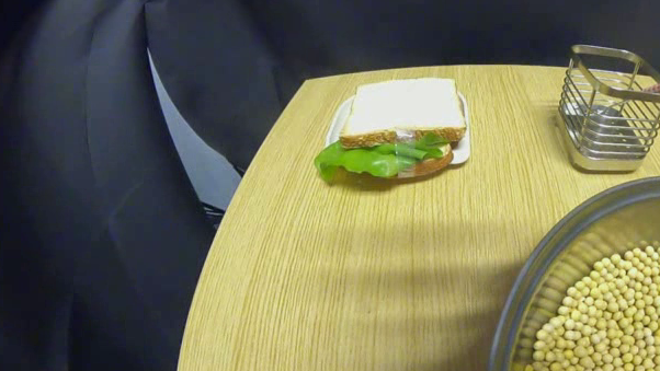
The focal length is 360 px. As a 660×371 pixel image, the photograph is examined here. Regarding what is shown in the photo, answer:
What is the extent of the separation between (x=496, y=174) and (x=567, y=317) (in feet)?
0.572

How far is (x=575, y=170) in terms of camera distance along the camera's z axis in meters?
0.267

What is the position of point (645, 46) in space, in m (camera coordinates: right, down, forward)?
(0.476, -0.307, 0.372)

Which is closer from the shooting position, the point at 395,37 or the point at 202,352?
the point at 202,352

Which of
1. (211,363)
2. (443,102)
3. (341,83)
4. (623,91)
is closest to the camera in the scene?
(623,91)

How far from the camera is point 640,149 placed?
0.227 m

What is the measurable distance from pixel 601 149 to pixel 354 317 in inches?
10.53

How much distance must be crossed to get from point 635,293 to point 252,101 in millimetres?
691

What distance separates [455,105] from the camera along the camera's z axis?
12.26 inches

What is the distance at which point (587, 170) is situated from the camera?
263 mm

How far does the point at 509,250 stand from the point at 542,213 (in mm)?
51

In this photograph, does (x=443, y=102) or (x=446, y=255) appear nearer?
(x=446, y=255)

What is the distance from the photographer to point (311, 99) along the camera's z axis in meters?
0.499

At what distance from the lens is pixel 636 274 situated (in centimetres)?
15.1

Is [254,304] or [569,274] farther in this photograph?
[254,304]

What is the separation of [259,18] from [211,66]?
0.125 metres

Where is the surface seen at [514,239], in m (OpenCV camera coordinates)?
(0.139, 0.045, 0.236)

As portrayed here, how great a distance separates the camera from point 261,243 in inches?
12.20

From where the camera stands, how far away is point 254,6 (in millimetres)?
527

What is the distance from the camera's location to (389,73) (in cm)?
50.4

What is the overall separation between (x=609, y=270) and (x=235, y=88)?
669 mm

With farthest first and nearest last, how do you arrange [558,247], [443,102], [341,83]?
[341,83] → [443,102] → [558,247]

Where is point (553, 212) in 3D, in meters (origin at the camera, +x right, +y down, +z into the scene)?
(0.178, 0.022, 0.240)
